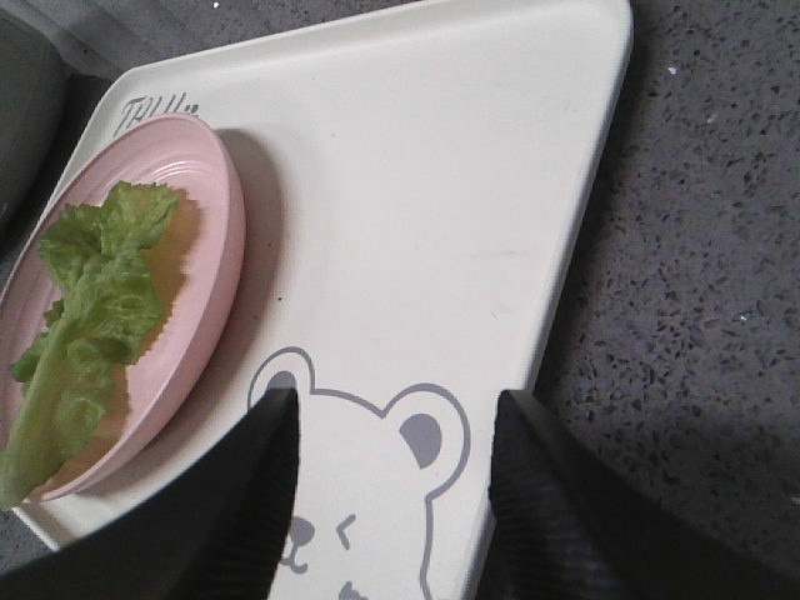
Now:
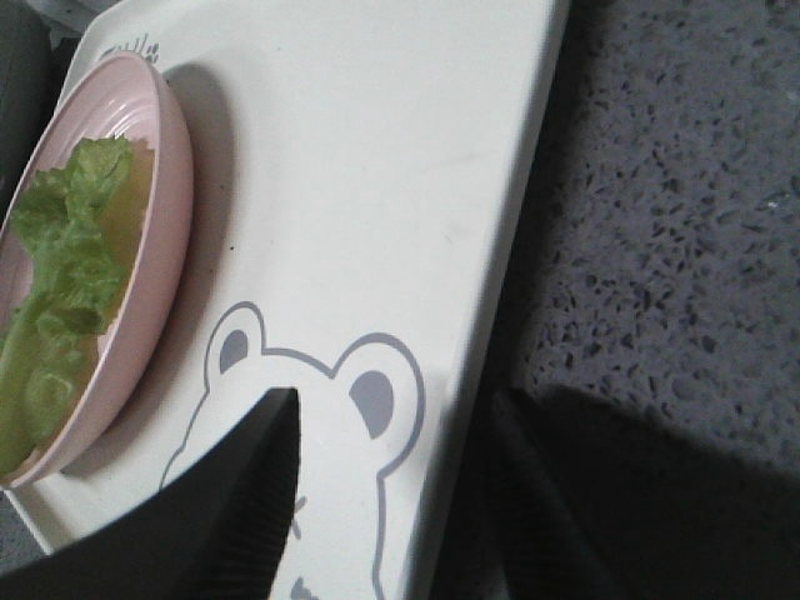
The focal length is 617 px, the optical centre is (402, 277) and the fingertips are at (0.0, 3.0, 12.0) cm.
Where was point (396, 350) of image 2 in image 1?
[445, 399]
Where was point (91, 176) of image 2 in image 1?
[130, 218]
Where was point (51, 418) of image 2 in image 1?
[80, 437]
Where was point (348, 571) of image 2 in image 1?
[396, 576]
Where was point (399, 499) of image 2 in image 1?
[446, 517]
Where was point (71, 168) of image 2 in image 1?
[109, 207]
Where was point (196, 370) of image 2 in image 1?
[239, 403]
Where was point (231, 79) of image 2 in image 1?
[282, 151]
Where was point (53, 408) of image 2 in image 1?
[82, 428]
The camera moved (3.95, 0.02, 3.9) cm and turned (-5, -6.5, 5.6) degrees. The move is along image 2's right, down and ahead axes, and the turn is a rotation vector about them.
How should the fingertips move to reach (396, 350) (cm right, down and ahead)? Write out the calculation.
Match in image 1: (445, 399)
Lens distortion: small
With the camera's turn undone = (445, 399) rotated by (5, 6.5, -5.6) degrees = (524, 337)
Disparity in x = 524 - 396 = 128 px
Pixels from centre = 524 - 402 = 122 px
Depth = (focal length * move right - pixels from centre * move ahead) / disparity = (617 * 3.95 - 122 * 3.9) / 128 = (2437.15 - 475.8) / 128 = 1961.35 / 128 = 15.3 cm
Right of the camera = (x - centre x) * depth / focal length = (396 - 402) * 15.3 / 617 = -0.1 cm
Down from the camera = (y - centre y) * depth / focal length = (350 - 277) * 15.3 / 617 = 1.8 cm
From the fingertips = (right, down, depth) - fingertips = (-0.1, 1.8, 15.3) - (0.0, 3.0, 12.0) = (-0.1, -1.2, 3.3) cm
If I closed now, would that point be between the fingertips? no
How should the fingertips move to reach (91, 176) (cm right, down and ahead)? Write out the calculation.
Match in image 1: (130, 218)
Lens distortion: small
With the camera's turn undone = (130, 218) rotated by (5, 6.5, -5.6) degrees = (201, 190)
Disparity in x = 201 - 91 = 110 px
Pixels from centre = 201 - 402 = -201 px
Depth = (focal length * move right - pixels from centre * move ahead) / disparity = (617 * 3.95 - (-201) * 3.9) / 110 = (2437.15 - (-783.9)) / 110 = 3221.05 / 110 = 29.3 cm
Right of the camera ~ -14.6 cm
Down from the camera ~ -4.8 cm
From the fingertips = (right, down, depth) - fingertips = (-14.6, -4.8, 29.3) - (0.0, 3.0, 12.0) = (-14.6, -7.8, 17.3) cm
If I closed now, would that point be between the fingertips? no
